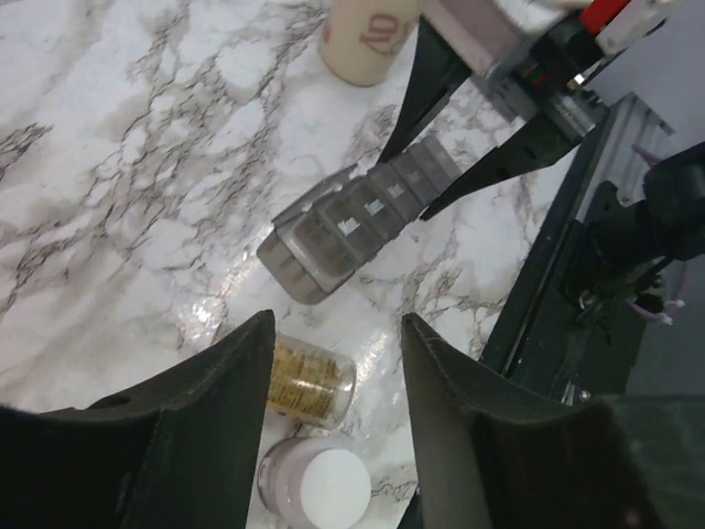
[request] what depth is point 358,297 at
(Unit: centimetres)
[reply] 35.8 cm
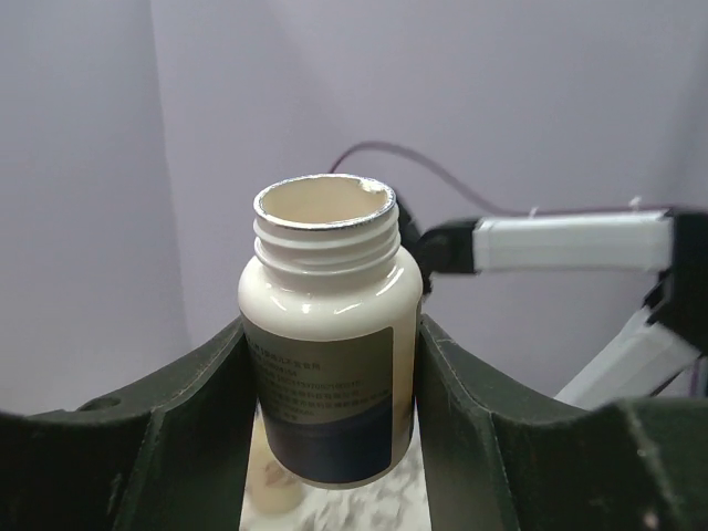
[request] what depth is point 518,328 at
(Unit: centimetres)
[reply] 78.4 cm
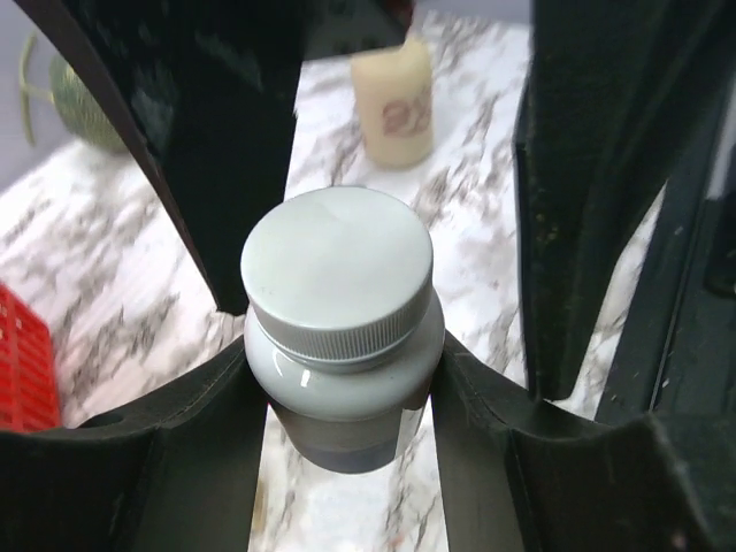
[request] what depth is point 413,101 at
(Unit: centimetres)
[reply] 42.7 cm
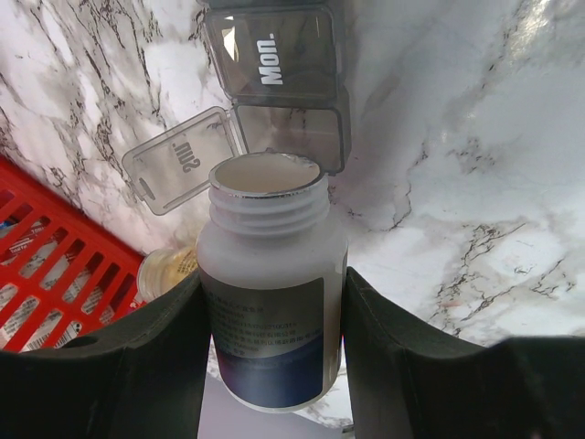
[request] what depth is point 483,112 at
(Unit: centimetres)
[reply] 11.6 cm
